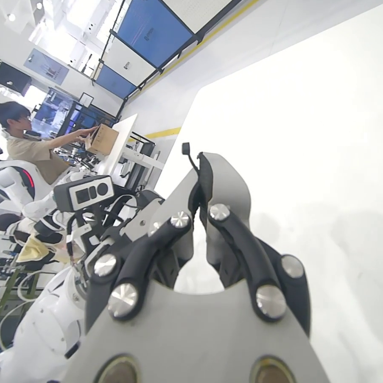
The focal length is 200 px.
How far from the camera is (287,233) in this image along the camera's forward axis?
275mm

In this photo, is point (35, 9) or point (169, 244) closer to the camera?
point (169, 244)

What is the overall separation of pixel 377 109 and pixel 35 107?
583.6 cm

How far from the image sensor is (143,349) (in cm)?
5.5

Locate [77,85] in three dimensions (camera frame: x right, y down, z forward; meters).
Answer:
(-2.687, -2.565, 4.453)

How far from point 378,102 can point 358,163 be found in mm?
89

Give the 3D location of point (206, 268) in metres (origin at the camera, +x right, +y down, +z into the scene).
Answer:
(0.033, 0.139, 0.372)

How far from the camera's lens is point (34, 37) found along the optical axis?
13.245ft

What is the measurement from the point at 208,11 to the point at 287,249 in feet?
9.584

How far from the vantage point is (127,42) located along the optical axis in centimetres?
309.5

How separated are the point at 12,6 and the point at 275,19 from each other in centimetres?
525.2

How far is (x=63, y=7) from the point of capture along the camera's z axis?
12.804 feet

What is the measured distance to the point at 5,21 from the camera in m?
3.586

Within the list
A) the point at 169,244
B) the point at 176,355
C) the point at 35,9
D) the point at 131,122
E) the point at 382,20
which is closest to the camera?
the point at 176,355

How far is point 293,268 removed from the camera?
70 millimetres

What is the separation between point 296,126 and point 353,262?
216 mm

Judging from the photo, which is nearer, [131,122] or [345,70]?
[345,70]

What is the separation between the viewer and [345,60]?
27.1cm

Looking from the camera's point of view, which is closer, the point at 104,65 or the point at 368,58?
the point at 368,58

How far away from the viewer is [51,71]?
13.721 feet

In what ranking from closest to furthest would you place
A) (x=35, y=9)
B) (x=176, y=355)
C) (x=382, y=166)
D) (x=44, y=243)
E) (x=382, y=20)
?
(x=176, y=355)
(x=382, y=166)
(x=382, y=20)
(x=44, y=243)
(x=35, y=9)

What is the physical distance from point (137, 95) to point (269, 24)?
346.6cm

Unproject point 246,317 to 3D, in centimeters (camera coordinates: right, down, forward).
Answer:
(1.7, 3.6, 5.8)
